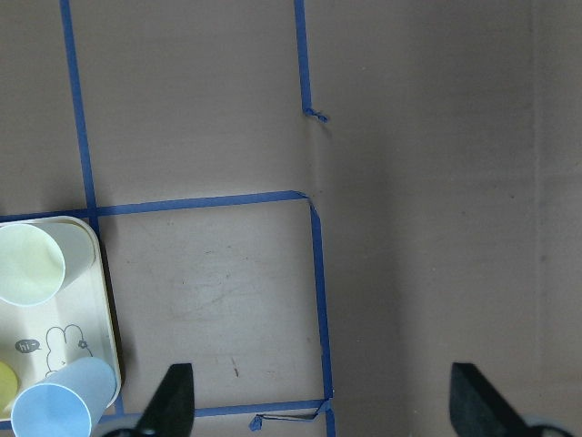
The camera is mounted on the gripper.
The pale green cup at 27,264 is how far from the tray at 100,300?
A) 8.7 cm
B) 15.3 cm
A)
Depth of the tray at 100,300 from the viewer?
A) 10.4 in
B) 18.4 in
B)
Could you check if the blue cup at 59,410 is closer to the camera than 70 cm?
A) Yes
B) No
A)
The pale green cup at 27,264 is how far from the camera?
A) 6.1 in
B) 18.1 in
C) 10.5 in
B)
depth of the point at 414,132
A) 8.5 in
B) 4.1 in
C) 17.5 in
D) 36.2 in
C)
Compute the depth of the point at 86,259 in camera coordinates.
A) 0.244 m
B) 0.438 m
B)
